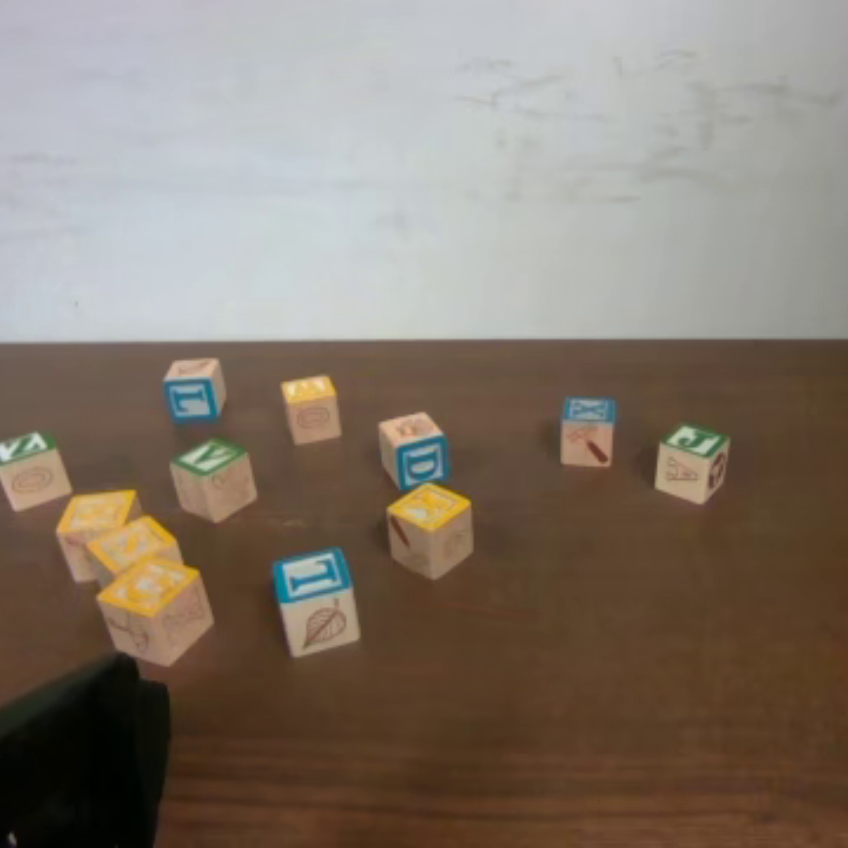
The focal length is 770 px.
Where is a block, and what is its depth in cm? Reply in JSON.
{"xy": [154, 601], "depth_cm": 31.4}
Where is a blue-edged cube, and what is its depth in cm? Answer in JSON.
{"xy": [194, 375], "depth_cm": 49.7}
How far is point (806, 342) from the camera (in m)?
0.622
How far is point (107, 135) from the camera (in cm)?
54.7
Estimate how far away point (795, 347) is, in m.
0.618
